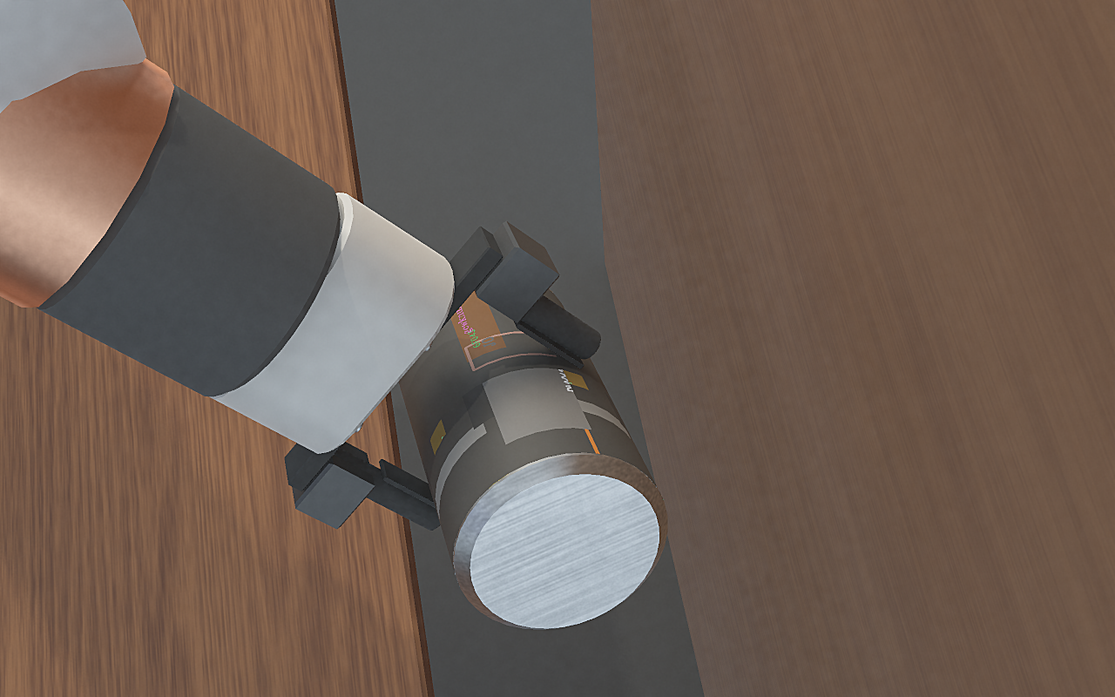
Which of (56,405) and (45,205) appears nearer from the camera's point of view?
(45,205)

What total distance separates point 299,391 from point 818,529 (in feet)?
1.113

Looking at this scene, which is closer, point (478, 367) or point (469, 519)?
point (469, 519)

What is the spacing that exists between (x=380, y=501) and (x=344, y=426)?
0.047m

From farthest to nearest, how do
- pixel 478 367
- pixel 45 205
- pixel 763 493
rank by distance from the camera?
pixel 763 493 → pixel 478 367 → pixel 45 205

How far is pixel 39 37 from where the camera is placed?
33.1 cm

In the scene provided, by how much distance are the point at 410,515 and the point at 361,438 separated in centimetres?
15.6

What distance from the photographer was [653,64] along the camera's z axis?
0.936m

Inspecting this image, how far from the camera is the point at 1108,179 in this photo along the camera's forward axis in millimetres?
287

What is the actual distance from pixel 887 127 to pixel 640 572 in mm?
158

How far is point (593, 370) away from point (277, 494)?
204 mm

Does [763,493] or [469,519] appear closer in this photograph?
[469,519]

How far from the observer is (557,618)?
425mm

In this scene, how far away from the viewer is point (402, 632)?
1.882ft

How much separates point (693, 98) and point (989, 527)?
437 mm

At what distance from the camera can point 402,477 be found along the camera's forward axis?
0.459m

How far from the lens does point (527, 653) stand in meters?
1.503

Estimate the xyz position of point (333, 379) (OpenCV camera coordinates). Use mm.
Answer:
(-66, 9, 408)

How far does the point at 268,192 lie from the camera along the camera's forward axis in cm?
37.7

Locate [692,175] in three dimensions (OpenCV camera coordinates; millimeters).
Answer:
(83, -107, 859)

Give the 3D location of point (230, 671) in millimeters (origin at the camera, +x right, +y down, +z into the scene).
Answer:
(-134, 132, 571)

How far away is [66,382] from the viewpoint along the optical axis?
0.633 metres

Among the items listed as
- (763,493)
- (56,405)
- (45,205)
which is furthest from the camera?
(763,493)
